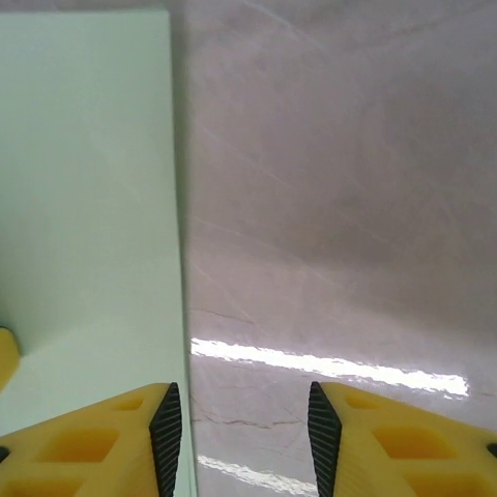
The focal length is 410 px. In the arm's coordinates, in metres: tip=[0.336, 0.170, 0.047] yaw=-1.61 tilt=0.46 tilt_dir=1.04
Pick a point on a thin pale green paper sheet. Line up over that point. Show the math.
Thin pale green paper sheet: pixel (48, 106)
Where the gripper would land: (289, 337)
Error right in the picture ≈ -0.085 m
Error up in the picture ≈ 0.071 m
Picture right, in the arm's axes = (cos(yaw), sin(yaw)) = (cos(-1.61), sin(-1.61)) = (-0.039, -0.999)
Picture up, in the arm's axes = (-sin(yaw), cos(yaw)) = (0.999, -0.039)
Move = error right × picture right + error up × picture up = -0.085 × (-0.039, -0.999) + 0.071 × (0.999, -0.039) = (0.074, 0.082) m
New position = tip + move = (0.336, 0.170) + (0.074, 0.082) = (0.410, 0.252) m
Length of the move = √(0.074² + 0.082²) = 0.110 m
Lined up to begin with (within 0.02 m)? 0.110 ≥ 0.02, so no
